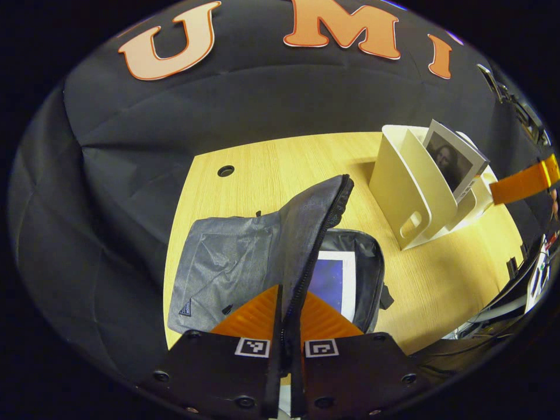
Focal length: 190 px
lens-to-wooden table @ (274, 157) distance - 57.1 centimetres
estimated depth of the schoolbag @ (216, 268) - 32.5 centimetres
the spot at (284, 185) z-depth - 49.2 centimetres
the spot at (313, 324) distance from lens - 8.5 centimetres
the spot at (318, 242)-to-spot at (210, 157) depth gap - 49.4 centimetres
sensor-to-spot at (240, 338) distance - 6.6 centimetres
